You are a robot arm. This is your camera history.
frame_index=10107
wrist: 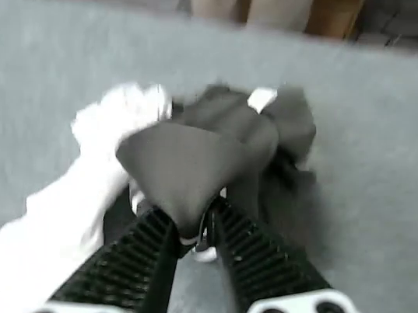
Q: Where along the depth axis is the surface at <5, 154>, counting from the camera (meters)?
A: Somewhere near 0.408 meters.
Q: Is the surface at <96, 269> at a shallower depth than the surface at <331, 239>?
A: yes
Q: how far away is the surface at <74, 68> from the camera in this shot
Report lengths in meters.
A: Around 0.446 meters.
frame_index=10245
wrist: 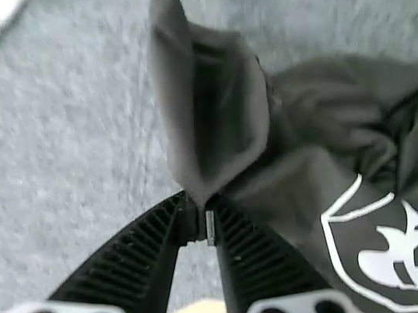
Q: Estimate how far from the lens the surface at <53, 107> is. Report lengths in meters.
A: The depth is 0.249 meters.
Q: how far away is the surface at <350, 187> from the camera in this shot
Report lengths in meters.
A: It's about 0.207 meters away.
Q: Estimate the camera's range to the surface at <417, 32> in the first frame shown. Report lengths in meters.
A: I'd estimate 1.264 meters.
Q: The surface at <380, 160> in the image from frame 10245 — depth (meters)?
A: Maybe 0.211 meters.
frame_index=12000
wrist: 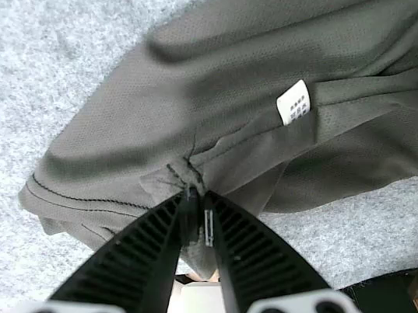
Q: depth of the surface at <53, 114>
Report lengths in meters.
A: The surface at <53, 114> sits about 0.195 meters away.
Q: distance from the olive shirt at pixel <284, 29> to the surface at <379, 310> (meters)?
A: Somewhere around 0.202 meters.
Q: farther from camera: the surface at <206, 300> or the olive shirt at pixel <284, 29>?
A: The more distant is the surface at <206, 300>.
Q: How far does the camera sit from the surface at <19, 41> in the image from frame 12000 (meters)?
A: It's about 0.171 meters away.
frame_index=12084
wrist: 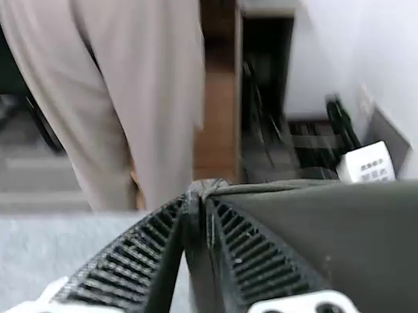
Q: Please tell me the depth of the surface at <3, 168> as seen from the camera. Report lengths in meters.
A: Roughly 1.798 meters.
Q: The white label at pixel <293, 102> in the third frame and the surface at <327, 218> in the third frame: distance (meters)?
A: Straight line: 0.100 meters.
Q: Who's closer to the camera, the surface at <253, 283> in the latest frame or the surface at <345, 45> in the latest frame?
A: The surface at <253, 283> in the latest frame is in front.
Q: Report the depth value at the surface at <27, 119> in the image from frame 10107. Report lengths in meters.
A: Close to 0.423 meters.
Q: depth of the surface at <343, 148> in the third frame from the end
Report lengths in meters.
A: Maybe 0.212 meters.
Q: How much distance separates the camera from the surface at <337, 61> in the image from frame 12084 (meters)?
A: Maybe 1.493 meters.
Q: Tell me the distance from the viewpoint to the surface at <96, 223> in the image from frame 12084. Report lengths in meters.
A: 0.588 meters from the camera.
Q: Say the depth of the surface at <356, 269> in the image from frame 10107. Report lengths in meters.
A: It's roughly 0.313 meters from the lens.
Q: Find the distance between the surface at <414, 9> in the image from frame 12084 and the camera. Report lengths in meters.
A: 0.977 meters or so.
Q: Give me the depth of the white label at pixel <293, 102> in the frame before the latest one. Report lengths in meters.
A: Estimated at 0.166 meters.
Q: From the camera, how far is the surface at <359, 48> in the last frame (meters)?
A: Close to 1.300 meters.
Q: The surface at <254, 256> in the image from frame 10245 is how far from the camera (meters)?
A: About 0.097 meters.
